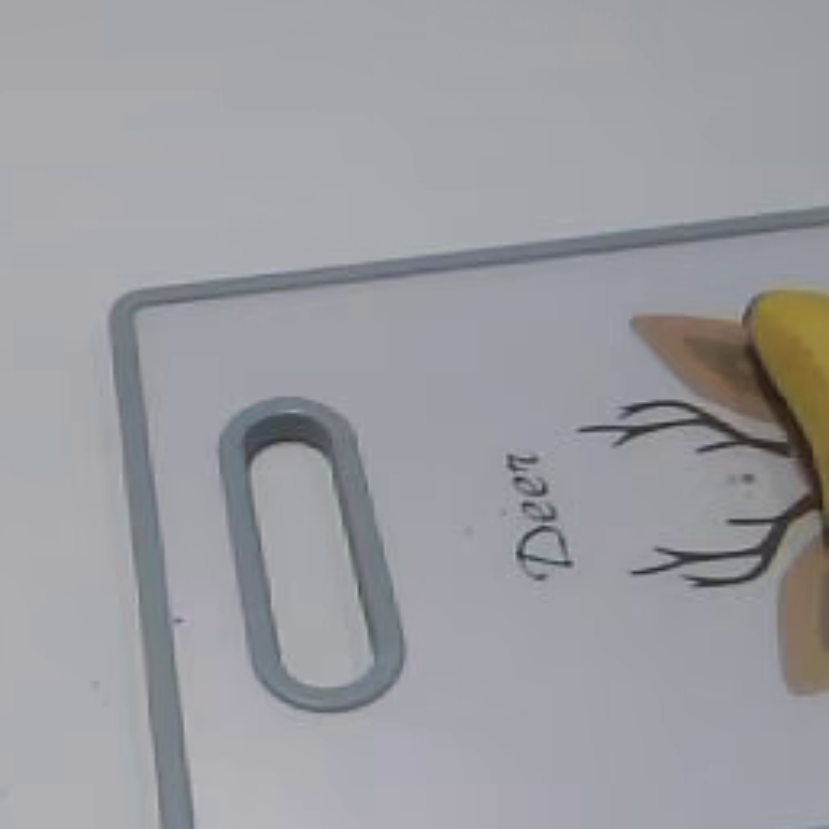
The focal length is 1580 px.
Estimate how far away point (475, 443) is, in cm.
44.1
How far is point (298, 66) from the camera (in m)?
0.567
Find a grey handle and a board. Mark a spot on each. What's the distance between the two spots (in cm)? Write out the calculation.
Grey handle: pixel (272, 420), depth ≈ 45.1 cm
Board: pixel (630, 685), depth ≈ 38.8 cm
Difference in the image plane ≈ 11.1 cm
Depth difference = 45.1 - 38.8 = 6.3 cm
Distance = sqrt(difference in the image plane^2 + depth difference^2) = sqrt(11.1^2 + 6.3^2) = 12.8 cm
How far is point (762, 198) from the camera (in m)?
0.509
